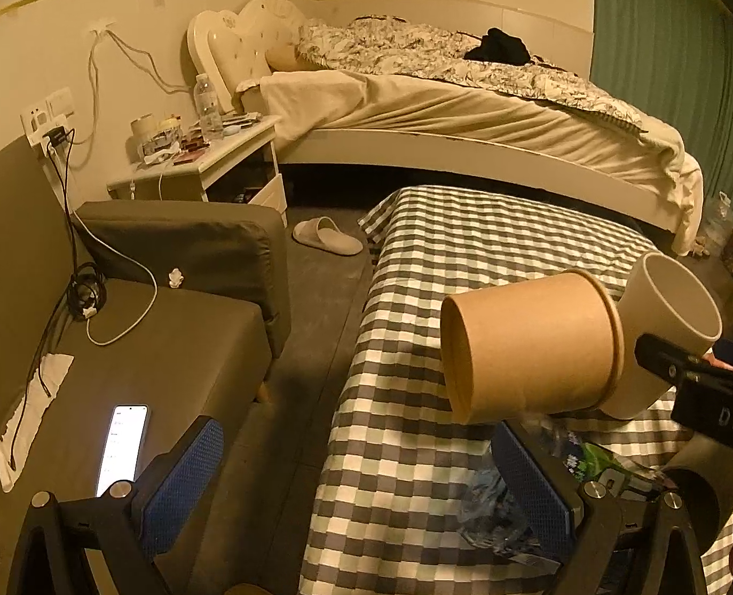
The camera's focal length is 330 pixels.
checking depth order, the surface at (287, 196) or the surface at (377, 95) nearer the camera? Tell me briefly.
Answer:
The surface at (377, 95) is nearer the lens.
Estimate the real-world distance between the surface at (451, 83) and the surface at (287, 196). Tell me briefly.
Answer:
I get 0.821m.
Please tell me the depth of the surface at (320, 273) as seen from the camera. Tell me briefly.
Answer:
About 1.059m.
